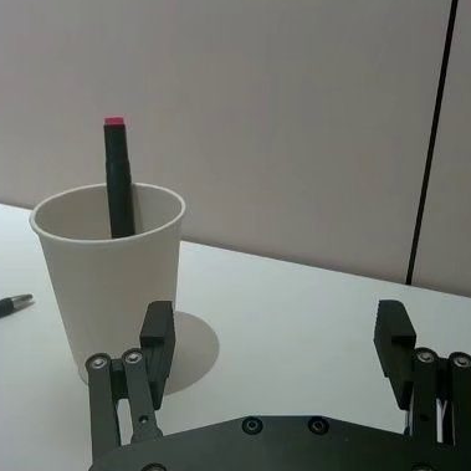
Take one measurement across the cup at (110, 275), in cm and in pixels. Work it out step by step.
Real size ≈ 7.2 cm
Endpoints: (55, 293), (178, 254)
Apparent size = √((178 - 55)² + (293 - 254)²) = 129 px
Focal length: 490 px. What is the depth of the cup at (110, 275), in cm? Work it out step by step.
Depth = focal length × real size / apparent size = 490 × 7.2 / 129 = 27.3 cm
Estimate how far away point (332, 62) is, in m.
0.386
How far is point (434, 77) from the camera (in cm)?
36.4
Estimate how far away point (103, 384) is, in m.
0.141
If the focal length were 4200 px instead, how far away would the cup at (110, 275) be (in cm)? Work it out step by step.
Depth = focal length × real size / apparent size = 4200 × 7.2 / 129 = 234.4 cm
